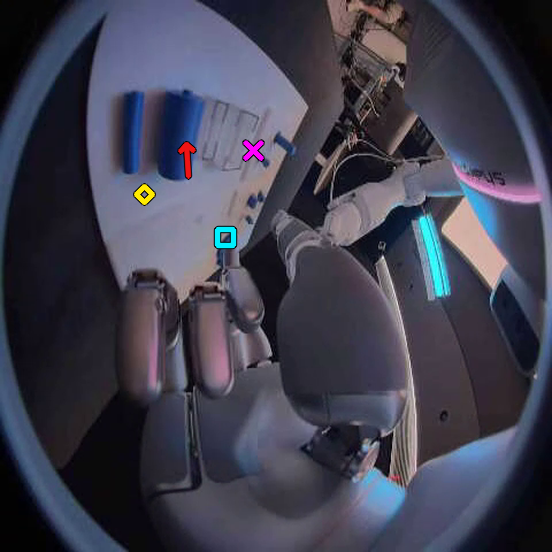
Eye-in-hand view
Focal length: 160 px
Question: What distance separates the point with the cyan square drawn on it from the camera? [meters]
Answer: 0.35

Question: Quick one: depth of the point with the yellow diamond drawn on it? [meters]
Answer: 0.11

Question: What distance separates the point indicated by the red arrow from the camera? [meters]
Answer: 0.10

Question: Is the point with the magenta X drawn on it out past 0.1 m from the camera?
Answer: Yep.

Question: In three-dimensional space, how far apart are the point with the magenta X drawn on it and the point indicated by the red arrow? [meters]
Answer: 0.16

